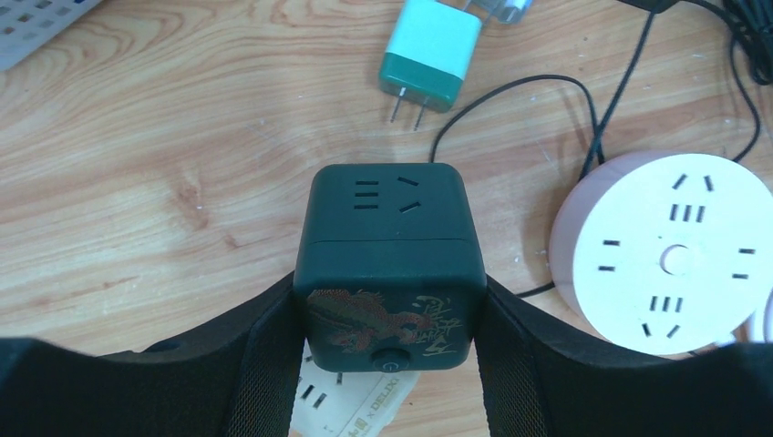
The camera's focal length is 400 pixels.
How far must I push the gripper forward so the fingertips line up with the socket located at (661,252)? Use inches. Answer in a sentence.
Ignoring sideways offset, the socket located at (661,252) is ahead of the fingertips along the approach axis by 1 inch.
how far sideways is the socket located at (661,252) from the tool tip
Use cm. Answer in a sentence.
The side offset from the fingertips to the socket located at (661,252) works out to 13 centimetres to the right.
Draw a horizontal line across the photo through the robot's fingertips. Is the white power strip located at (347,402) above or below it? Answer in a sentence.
In the photo, the white power strip located at (347,402) is below the robot's fingertips.
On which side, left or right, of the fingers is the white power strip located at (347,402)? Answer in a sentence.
The white power strip located at (347,402) is positioned to the gripper's left.
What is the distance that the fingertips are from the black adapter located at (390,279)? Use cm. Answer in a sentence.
The black adapter located at (390,279) lies roughly 5 centimetres from the fingertips.
